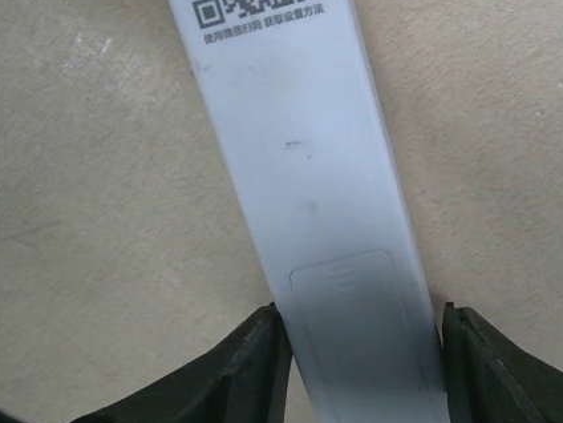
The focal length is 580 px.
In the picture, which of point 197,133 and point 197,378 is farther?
point 197,133

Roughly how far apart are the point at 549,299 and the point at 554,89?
57mm

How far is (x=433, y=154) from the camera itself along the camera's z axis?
0.140m

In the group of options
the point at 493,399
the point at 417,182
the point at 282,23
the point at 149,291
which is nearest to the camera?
the point at 493,399

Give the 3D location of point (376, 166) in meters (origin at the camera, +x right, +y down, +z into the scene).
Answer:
(0.021, -0.010, 0.123)

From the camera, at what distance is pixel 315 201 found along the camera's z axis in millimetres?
127

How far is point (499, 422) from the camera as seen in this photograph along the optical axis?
0.270 ft

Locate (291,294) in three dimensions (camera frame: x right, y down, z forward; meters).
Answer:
(0.003, 0.019, 0.134)

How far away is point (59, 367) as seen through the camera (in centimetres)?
18.1

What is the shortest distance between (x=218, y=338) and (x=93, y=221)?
0.046m

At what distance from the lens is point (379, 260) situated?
129 mm

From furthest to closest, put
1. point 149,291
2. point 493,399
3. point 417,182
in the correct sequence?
1. point 149,291
2. point 417,182
3. point 493,399

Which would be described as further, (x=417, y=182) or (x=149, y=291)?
(x=149, y=291)

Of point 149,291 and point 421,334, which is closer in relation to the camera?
point 421,334

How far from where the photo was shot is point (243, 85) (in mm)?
121

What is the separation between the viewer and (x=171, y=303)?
0.167 meters

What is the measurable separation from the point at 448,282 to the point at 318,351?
41mm

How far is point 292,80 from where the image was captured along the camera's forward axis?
0.391ft

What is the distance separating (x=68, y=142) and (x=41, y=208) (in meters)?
0.020

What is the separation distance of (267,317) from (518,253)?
0.222ft

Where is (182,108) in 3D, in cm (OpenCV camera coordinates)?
(-2.4, -2.5, 14.7)

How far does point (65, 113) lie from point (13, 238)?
3.9 centimetres

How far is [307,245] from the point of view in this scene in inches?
5.12
